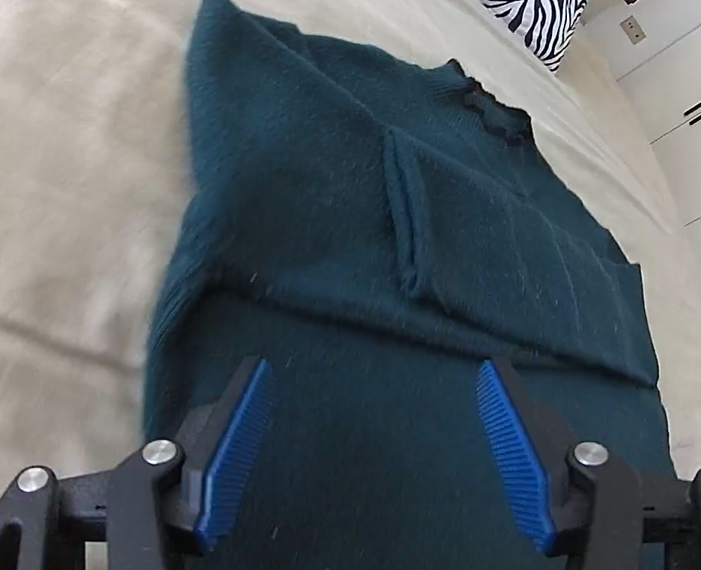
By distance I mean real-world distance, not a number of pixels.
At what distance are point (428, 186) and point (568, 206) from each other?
0.23 meters

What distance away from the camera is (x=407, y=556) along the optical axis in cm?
15.5

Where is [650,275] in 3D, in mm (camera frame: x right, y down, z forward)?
(433, -5, 563)

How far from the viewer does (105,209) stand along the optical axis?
5.34 inches

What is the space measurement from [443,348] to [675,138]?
7.412 feet

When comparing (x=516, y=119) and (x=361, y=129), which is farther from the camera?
(x=516, y=119)

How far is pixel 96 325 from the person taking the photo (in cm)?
12.3

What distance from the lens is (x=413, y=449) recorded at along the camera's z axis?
0.18m

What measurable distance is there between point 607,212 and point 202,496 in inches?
23.27

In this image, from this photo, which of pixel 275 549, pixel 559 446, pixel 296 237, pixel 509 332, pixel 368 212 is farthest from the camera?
pixel 509 332

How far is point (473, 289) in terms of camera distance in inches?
9.56

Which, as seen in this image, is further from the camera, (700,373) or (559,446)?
(700,373)

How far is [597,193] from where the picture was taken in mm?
525

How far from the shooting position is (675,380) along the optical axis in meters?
0.48

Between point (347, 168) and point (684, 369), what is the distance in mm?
610

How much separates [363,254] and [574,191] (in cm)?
37.1

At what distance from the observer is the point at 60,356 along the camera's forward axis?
113 mm

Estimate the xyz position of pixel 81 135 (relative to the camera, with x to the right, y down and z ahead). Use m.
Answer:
(-0.096, -0.050, 0.136)

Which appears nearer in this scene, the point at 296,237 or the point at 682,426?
the point at 296,237

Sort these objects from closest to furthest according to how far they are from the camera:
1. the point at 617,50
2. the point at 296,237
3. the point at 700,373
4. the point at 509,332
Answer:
the point at 296,237 → the point at 509,332 → the point at 700,373 → the point at 617,50

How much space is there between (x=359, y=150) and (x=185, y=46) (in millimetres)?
103

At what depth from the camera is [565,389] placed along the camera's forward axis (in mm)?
279

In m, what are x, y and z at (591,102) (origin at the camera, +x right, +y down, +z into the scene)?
(0.499, -0.369, 0.801)
